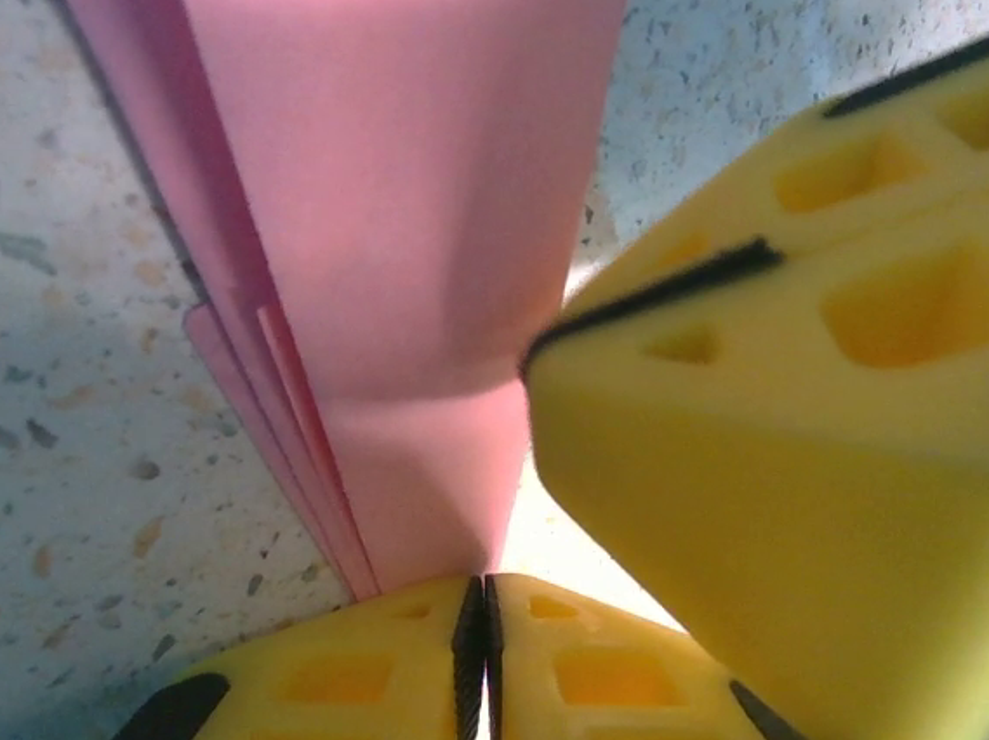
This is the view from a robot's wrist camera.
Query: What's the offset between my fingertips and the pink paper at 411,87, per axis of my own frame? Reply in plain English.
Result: 0.005 m to the left, 0.068 m up and 0.012 m back, relative to the hand.
